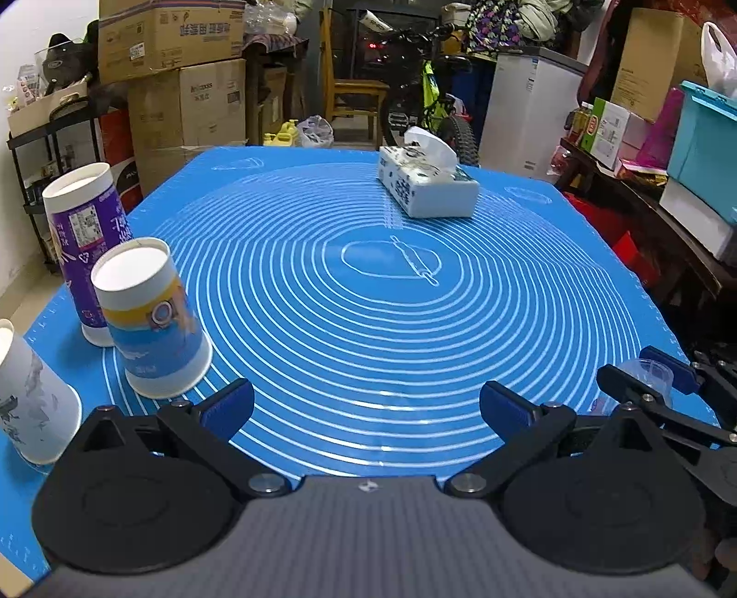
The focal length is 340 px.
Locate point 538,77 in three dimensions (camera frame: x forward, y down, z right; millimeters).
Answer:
(1096, -942, 709)

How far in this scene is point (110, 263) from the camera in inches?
6.21

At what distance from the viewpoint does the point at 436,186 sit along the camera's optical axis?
14.83 inches

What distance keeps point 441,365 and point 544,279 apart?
0.181m

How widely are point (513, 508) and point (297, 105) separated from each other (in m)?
2.116

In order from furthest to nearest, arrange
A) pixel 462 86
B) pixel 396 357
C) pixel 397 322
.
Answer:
pixel 462 86, pixel 397 322, pixel 396 357

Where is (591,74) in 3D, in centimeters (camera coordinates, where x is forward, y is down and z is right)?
(89.7, -87.0, 84.9)

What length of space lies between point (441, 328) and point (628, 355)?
195 mm

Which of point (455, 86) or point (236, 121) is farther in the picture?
point (455, 86)

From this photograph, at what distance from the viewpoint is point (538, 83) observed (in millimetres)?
1113

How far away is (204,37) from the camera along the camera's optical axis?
0.725 meters

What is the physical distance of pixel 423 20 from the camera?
2223 millimetres

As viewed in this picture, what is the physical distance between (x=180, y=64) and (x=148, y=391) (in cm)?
96.9

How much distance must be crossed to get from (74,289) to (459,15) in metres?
2.667

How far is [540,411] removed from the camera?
0.097m

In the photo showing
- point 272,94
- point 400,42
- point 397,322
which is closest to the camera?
point 397,322

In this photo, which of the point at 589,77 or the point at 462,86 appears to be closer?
the point at 589,77

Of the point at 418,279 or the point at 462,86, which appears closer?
the point at 418,279

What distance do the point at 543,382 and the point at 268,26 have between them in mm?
1483

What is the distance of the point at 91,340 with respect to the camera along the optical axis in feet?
0.679

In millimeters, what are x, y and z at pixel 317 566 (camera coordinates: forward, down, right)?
(39, 39, -8)

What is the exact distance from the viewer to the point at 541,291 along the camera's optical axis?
1.053 feet

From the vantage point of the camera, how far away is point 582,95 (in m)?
0.979
